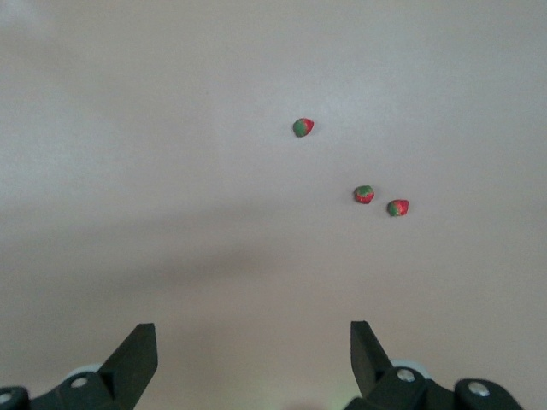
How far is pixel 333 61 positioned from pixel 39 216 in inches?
24.53

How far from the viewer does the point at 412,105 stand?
59.5 cm

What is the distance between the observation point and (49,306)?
659 millimetres

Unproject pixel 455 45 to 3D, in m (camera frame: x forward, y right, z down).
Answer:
(0.575, 0.317, -0.283)

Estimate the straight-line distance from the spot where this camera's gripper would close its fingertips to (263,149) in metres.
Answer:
0.48

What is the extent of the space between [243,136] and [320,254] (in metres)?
0.27

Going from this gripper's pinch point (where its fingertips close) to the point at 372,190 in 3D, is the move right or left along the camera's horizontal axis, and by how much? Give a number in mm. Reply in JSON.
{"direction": "right", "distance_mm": 187}

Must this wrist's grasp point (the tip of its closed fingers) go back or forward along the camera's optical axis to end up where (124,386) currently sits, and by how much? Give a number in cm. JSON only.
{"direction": "back", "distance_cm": 4.4}

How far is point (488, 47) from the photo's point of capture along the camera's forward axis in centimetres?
57.5

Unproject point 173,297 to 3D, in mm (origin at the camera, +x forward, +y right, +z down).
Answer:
(658, -205, 183)

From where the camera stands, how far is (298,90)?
0.59 m

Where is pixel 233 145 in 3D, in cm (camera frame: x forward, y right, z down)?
(60.8, -7.7, -11.2)

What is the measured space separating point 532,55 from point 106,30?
0.75m

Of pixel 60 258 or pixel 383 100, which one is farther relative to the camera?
pixel 60 258

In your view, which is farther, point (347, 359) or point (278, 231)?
point (347, 359)

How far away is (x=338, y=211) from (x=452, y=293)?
287mm

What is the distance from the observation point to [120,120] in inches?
23.62

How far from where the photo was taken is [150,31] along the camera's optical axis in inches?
22.58

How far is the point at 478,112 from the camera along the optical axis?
595 millimetres

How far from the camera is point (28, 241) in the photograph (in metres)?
0.64

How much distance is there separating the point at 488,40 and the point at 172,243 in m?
0.68

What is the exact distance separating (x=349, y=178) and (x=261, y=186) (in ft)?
0.54

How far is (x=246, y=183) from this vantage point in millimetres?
620

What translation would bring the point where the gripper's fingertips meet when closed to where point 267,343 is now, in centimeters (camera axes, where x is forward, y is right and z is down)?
(51.1, -0.7, 22.2)

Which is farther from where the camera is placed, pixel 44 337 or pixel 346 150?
pixel 44 337
